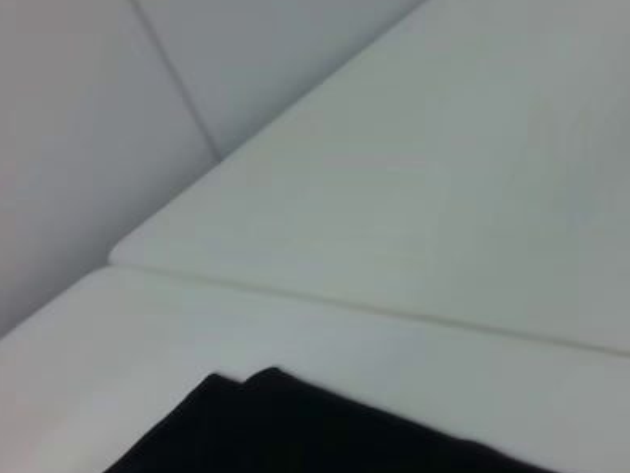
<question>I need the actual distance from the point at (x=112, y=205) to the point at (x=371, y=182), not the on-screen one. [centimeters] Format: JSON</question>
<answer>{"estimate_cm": 29.7}</answer>
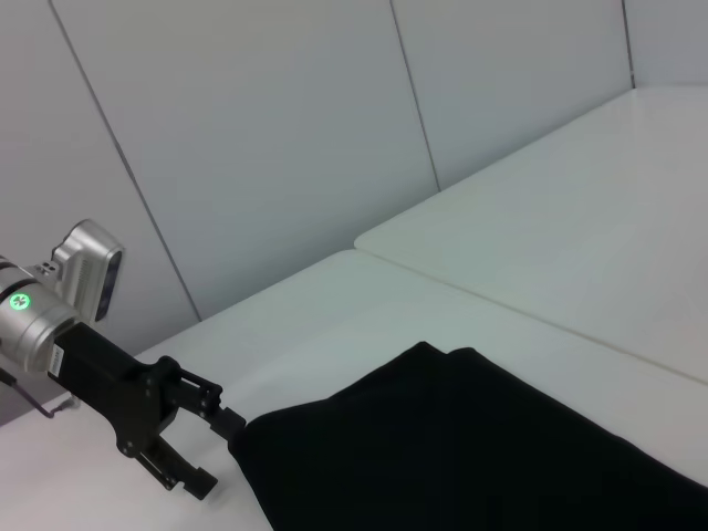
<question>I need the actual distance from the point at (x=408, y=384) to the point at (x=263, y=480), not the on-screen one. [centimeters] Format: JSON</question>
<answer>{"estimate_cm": 14.0}</answer>
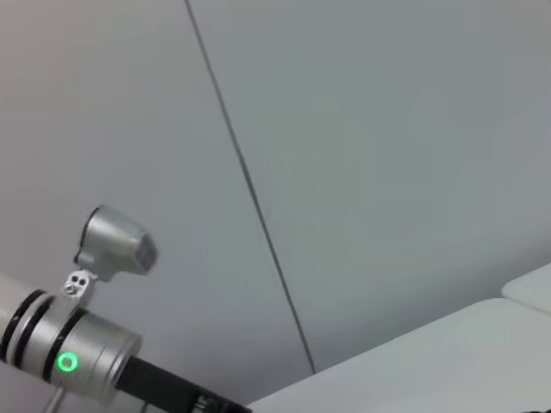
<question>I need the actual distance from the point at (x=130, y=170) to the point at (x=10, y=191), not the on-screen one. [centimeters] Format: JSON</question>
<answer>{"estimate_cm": 11.2}</answer>
